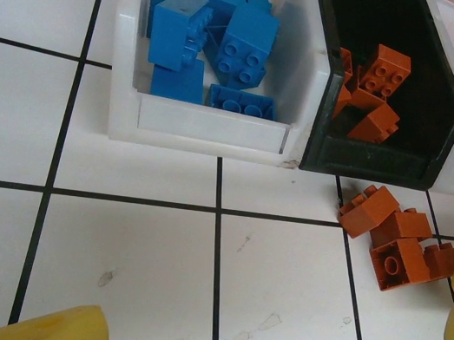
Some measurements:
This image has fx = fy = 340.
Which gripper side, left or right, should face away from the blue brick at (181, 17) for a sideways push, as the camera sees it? right
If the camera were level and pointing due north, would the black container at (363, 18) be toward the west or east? east
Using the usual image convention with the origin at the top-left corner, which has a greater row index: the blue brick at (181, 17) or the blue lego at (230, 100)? the blue lego
